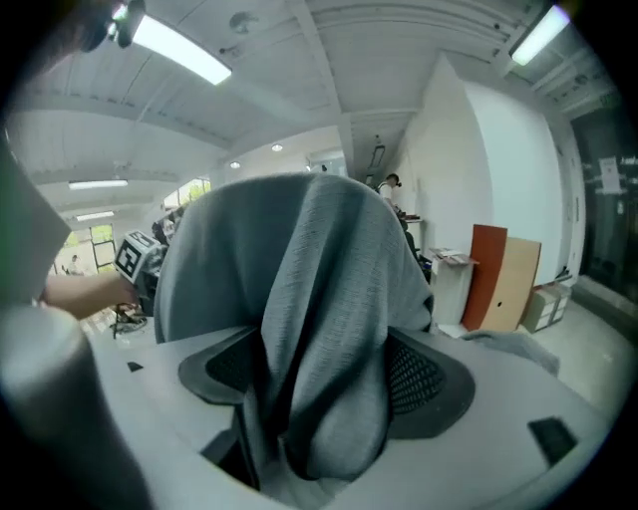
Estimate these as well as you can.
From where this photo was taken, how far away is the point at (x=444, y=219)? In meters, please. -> 1.618
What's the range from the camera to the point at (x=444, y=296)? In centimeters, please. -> 119.6
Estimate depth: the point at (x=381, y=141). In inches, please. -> 112.1
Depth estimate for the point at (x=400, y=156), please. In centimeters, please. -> 290.3
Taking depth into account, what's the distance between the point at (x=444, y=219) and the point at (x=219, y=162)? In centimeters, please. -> 398.9
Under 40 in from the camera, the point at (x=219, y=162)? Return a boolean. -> false
